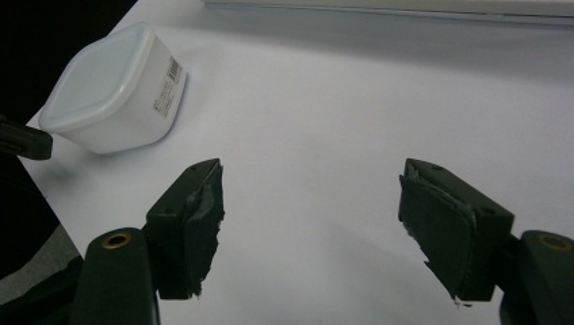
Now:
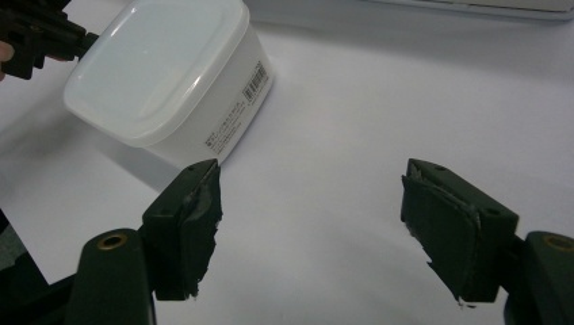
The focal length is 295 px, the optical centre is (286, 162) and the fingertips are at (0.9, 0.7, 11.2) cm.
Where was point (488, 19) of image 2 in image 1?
[524, 27]
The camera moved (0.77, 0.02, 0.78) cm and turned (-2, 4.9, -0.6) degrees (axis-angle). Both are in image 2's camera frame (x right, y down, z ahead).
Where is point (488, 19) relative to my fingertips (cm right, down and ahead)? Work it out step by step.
Match in image 1: (524, 27)
Lens distortion: small
Corrected for the turn = (524, 27) rotated by (2, -4.9, 0.6) degrees = (490, 26)
Parallax in y = 26 − 19 = 7 px, too small to triangulate
Depth ≈ 18.6 cm
Right of the camera = (x − centre x) × depth ÷ focal length = (488 − 286) × 18.6 ÷ 295 = 12.7 cm
Down from the camera = (y − centre y) × depth ÷ focal length = (19 − 162) × 18.6 ÷ 295 = -9.0 cm
From the fingertips = (right, down, depth) − fingertips = (12.7, -9.0, 18.6) − (0.9, 0.7, 11.2) = (11.8, -9.7, 7.4) cm
If I closed now, would that point be between the fingertips? no
